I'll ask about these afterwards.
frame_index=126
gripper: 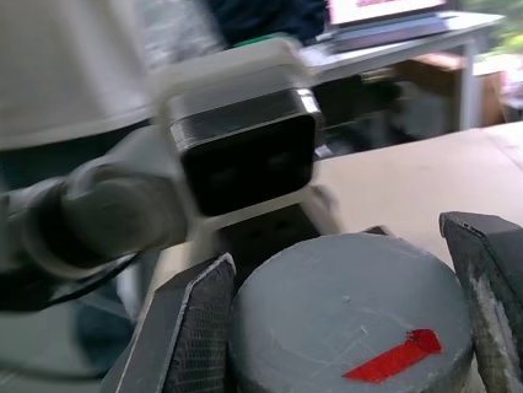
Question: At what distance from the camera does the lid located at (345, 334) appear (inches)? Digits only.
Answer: 3.2

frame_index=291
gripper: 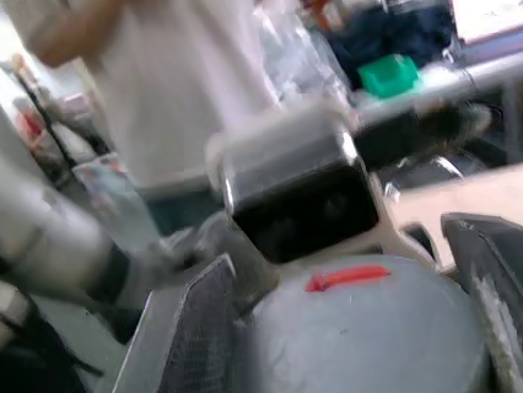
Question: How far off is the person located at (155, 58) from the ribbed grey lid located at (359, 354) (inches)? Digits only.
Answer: 39.8

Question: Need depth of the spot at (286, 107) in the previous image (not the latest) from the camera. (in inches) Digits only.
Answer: 5.4

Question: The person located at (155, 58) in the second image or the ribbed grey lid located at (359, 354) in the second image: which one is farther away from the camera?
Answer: person

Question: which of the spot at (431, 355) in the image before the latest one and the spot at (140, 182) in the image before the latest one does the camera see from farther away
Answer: spot at (140, 182) in the image before the latest one

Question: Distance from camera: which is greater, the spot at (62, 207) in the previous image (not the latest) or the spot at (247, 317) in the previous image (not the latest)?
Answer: spot at (62, 207) in the previous image (not the latest)

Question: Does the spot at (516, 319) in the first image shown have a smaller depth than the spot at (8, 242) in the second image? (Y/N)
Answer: Y.

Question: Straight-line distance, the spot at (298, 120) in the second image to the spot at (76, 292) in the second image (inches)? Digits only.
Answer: 9.3

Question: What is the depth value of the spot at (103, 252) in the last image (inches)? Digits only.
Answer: 13.1

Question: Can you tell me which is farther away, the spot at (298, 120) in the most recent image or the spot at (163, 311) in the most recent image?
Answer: spot at (298, 120) in the most recent image

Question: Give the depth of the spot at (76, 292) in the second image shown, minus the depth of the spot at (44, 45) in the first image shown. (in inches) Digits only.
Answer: -25.2

